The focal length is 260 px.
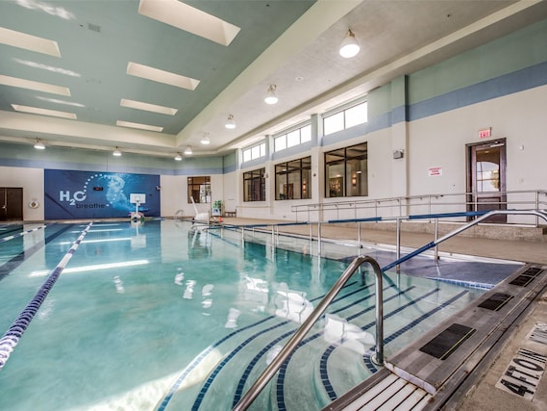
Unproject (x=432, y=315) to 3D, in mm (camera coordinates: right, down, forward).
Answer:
(1432, 988, 2314)

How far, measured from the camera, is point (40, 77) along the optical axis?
7915 mm

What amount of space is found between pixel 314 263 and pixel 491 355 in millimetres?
3229

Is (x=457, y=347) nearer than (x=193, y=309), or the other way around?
(x=457, y=347)

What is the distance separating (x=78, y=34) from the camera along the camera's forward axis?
5.94 meters

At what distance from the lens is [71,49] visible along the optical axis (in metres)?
6.51

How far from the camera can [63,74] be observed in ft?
25.2

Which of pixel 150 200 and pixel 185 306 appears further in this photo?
pixel 150 200

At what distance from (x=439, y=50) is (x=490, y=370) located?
22.0ft

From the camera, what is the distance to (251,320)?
2415 mm

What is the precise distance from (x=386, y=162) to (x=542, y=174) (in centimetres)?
326

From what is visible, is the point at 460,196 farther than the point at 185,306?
Yes

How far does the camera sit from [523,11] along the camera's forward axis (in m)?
4.45

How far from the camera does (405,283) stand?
3.17 meters

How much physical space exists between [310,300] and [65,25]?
7461 millimetres

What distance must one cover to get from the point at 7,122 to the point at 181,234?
910cm

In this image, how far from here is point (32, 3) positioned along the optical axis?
508 cm

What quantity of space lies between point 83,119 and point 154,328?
13.1 metres

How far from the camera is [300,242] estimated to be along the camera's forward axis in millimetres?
6651

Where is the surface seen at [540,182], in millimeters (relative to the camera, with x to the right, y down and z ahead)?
(5153, -445, 4899)

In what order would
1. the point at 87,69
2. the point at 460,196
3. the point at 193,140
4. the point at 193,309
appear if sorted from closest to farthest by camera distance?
the point at 193,309 < the point at 460,196 < the point at 87,69 < the point at 193,140

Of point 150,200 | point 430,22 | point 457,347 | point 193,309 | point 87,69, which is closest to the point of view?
point 457,347

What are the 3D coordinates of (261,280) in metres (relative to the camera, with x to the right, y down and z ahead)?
(-0.17, 1.04, 3.61)
